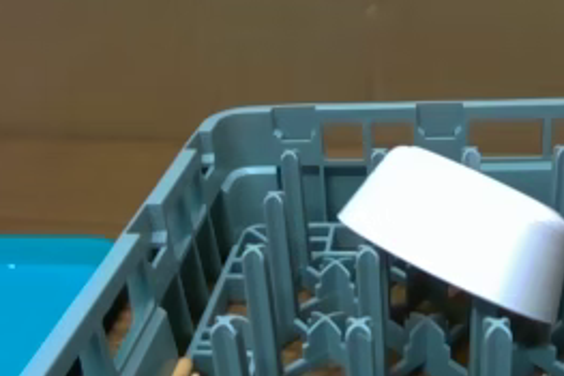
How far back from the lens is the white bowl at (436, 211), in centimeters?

30.9 cm

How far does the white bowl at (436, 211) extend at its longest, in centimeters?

10.1 cm

